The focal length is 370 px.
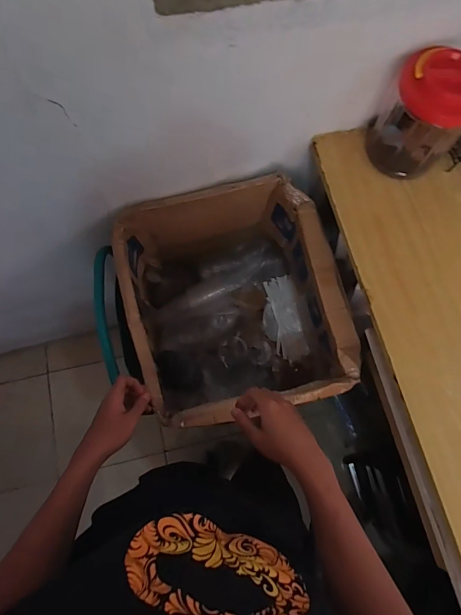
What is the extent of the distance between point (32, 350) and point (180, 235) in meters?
0.869

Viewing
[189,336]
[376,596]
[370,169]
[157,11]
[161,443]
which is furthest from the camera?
[161,443]

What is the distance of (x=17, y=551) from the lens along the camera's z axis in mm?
438

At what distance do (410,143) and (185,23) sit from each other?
40.6 cm

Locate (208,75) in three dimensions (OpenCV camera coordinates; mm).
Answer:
(-31, -337, 540)

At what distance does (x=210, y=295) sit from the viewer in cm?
106.6

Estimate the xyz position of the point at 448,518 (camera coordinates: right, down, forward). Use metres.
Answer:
(0.331, 0.320, 0.564)

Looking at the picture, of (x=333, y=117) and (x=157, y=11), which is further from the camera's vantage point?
(x=333, y=117)

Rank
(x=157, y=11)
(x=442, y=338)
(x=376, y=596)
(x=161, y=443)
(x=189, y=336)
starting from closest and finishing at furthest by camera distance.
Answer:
(x=376, y=596) → (x=157, y=11) → (x=442, y=338) → (x=189, y=336) → (x=161, y=443)

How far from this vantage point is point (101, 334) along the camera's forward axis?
76.8 centimetres

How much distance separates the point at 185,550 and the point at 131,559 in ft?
0.217

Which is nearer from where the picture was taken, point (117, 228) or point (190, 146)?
point (190, 146)

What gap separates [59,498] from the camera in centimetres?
48.5

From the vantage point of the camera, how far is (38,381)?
1.429m

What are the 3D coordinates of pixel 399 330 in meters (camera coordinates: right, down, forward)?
(0.294, 0.041, 0.646)

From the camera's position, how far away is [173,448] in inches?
57.48

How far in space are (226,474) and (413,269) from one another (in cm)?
49.6

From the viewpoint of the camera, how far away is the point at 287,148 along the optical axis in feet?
2.489

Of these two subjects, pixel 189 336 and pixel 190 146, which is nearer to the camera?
pixel 190 146

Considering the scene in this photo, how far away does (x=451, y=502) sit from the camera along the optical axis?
568mm

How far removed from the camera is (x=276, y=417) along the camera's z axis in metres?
0.516

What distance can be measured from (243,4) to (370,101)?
0.348 m

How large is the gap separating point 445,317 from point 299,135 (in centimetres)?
44.0
